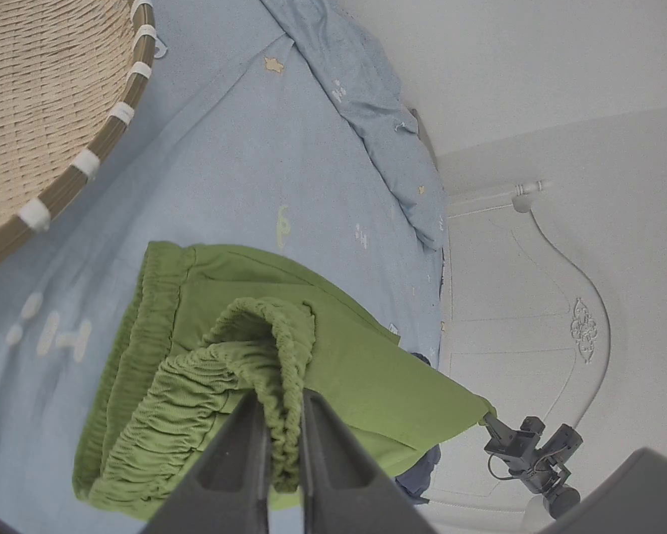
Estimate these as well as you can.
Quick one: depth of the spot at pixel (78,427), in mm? approx. 94 mm
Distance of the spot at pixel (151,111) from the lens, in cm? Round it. approx. 15 cm
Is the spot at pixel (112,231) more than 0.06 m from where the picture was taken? yes
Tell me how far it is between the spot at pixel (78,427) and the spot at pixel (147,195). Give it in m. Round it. approx. 0.17 m
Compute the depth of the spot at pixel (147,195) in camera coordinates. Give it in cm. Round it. approx. 15 cm
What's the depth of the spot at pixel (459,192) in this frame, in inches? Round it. approx. 55 in
